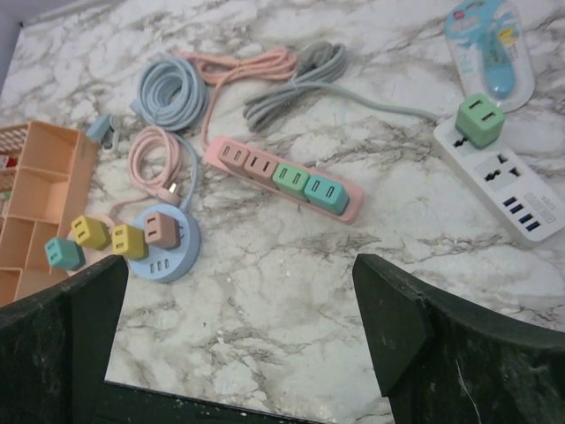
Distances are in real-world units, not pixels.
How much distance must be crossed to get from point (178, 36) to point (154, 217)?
0.37 meters

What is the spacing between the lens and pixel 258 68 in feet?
1.85

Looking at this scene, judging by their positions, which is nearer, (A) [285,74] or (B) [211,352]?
(B) [211,352]

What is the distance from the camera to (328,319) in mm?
450

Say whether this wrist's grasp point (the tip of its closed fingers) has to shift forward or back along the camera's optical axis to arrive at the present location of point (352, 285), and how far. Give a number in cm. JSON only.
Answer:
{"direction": "forward", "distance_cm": 30.4}

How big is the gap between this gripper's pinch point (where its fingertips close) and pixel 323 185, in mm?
282

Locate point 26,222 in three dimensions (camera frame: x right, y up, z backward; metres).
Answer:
(-0.406, -0.016, -0.579)

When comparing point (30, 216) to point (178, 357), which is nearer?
point (178, 357)

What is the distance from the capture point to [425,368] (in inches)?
3.60

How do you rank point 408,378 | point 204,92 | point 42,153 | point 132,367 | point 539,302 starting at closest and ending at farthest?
point 408,378 < point 539,302 < point 132,367 < point 204,92 < point 42,153

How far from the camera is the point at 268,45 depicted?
594mm

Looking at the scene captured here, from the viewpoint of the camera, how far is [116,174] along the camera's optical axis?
623 mm

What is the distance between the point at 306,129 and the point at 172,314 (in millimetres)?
315

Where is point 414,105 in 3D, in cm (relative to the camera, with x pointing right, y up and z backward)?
(16.5, 13.4, -49.1)

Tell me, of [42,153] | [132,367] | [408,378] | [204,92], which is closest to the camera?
[408,378]

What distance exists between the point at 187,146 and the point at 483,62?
40.9 centimetres

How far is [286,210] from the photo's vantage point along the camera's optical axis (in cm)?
50.5

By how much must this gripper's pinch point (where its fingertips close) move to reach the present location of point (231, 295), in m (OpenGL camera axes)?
(-0.051, -0.090, -0.348)

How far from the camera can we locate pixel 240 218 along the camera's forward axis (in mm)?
525

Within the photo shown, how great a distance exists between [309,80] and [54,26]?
653 mm

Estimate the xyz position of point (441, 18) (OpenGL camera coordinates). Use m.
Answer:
(0.208, 0.254, -0.513)

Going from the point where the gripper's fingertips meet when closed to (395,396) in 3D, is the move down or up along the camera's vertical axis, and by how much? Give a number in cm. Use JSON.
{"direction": "down", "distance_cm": 3.3}

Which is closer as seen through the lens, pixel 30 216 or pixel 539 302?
pixel 539 302

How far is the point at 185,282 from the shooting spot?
0.52 m

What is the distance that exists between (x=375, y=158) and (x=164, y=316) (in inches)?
13.85

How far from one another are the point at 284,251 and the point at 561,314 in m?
0.29

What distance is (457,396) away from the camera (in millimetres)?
78
